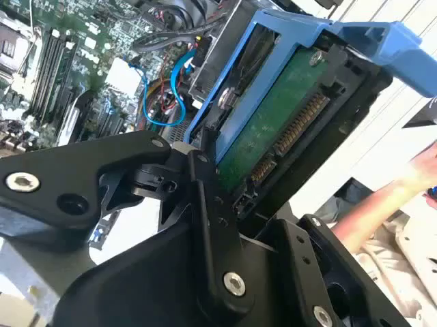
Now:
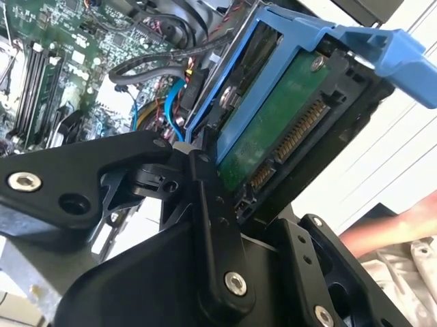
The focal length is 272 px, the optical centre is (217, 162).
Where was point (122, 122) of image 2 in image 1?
[128, 102]
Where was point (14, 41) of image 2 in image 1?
[34, 28]
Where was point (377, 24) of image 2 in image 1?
[334, 6]
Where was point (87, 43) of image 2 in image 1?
[98, 31]
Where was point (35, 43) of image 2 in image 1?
[54, 30]
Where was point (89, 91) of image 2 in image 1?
[99, 73]
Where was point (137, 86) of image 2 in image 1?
[144, 67]
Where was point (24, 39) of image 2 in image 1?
[43, 26]
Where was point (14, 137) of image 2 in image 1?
[30, 117]
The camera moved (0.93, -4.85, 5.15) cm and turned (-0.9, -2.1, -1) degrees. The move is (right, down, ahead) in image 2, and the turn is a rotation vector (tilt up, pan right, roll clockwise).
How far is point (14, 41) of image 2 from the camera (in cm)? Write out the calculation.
Same point in image 1: (34, 28)
Lens distortion: small
Without the rotation = (34, 28) rotated by (0.9, 2.1, 1) degrees = (49, 23)
Disparity in x = 49 − 14 = 35 px
Pixels from centre = 49 − 217 = -168 px
Depth = (focal length × move right − pixels from centre × move ahead) ÷ disparity = (272 × 0.93 − (-168) × 5.15) ÷ 35 = (252.96 − (-865.2)) ÷ 35 = 1118.16 ÷ 35 = 31.9 cm
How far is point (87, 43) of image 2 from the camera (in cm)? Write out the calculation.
Same point in image 1: (98, 31)
Lens distortion: small
Without the rotation = (98, 31) rotated by (0.9, 2.1, 1) degrees = (111, 26)
Disparity in x = 111 − 87 = 24 px
Pixels from centre = 111 − 217 = -106 px
Depth = (focal length × move right − pixels from centre × move ahead) ÷ disparity = (272 × 0.93 − (-106) × 5.15) ÷ 24 = (252.96 − (-545.9)) ÷ 24 = 798.86 ÷ 24 = 33.3 cm
